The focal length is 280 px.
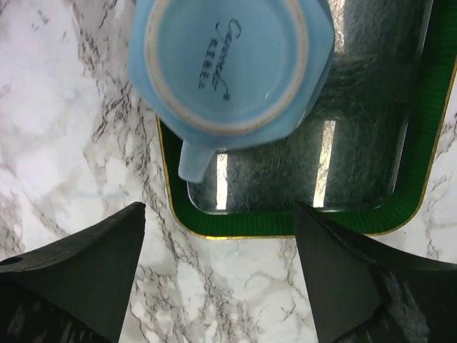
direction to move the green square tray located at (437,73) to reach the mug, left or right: left
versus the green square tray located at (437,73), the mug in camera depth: closer
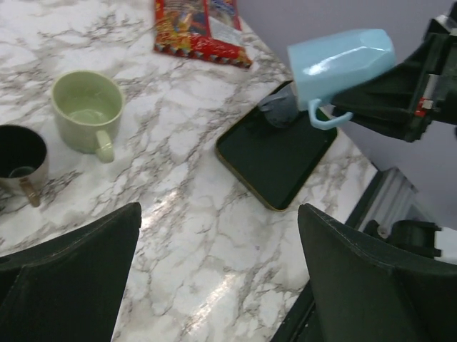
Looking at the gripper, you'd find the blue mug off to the right in this shot.
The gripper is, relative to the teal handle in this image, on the left.
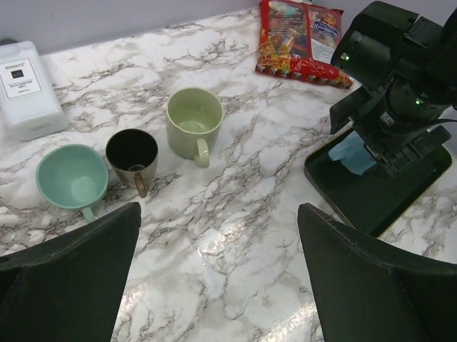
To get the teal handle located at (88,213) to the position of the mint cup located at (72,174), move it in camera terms 5 centimetres to the left, 5 centimetres up and 5 centimetres forward.
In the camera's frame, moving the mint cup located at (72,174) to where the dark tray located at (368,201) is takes 49 centimetres to the right, 5 centimetres down and 10 centimetres forward.
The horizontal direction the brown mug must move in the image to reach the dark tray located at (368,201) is right.
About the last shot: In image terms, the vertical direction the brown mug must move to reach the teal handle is down.
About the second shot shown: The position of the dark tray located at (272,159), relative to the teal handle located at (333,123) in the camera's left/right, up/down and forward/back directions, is 3 centimetres to the left, 3 centimetres down and 25 centimetres forward.
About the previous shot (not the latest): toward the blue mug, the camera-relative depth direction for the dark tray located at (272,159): closer
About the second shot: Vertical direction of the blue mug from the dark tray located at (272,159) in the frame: up
